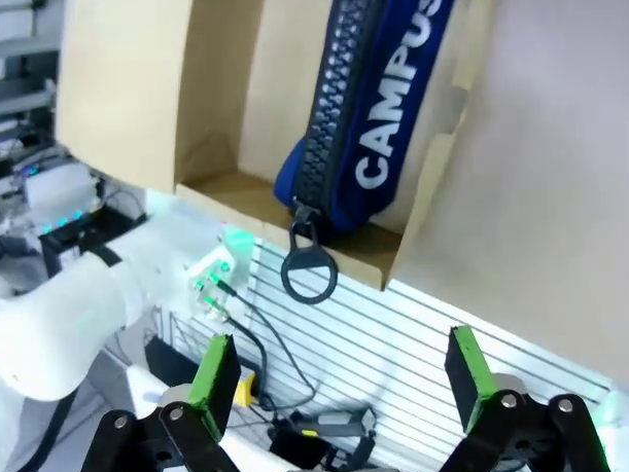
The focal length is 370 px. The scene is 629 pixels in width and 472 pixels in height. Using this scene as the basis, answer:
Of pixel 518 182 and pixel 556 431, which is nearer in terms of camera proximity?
pixel 556 431

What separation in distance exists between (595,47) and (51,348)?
0.534 meters

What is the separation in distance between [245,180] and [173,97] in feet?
0.335

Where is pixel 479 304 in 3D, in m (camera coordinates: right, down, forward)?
(0.140, 0.058, 0.296)

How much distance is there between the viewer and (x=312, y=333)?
0.586 meters

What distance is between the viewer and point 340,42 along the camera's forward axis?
17.9 centimetres

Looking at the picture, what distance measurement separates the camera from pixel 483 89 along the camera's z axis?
9.25 inches

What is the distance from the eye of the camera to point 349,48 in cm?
17.9

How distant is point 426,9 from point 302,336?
1.668ft

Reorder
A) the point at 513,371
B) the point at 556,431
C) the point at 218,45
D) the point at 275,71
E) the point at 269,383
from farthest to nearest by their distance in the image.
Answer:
the point at 269,383 > the point at 513,371 > the point at 275,71 > the point at 218,45 > the point at 556,431

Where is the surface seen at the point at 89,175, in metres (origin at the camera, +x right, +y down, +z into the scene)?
(-1.237, -0.340, 1.800)

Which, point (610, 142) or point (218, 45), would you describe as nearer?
point (610, 142)

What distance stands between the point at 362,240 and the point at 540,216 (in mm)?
138

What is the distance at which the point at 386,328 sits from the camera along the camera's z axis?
20.53 inches

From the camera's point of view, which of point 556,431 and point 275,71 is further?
point 275,71

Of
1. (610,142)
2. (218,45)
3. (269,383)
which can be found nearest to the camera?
(610,142)

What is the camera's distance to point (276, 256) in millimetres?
557

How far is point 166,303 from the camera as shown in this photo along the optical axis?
53.1 centimetres

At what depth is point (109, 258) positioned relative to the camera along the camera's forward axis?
43.8 cm

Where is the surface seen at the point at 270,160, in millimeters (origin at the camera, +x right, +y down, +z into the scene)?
(-40, -68, 334)

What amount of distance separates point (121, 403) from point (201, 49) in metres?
3.718

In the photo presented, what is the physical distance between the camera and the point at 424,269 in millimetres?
308

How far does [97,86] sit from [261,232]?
8.29 inches
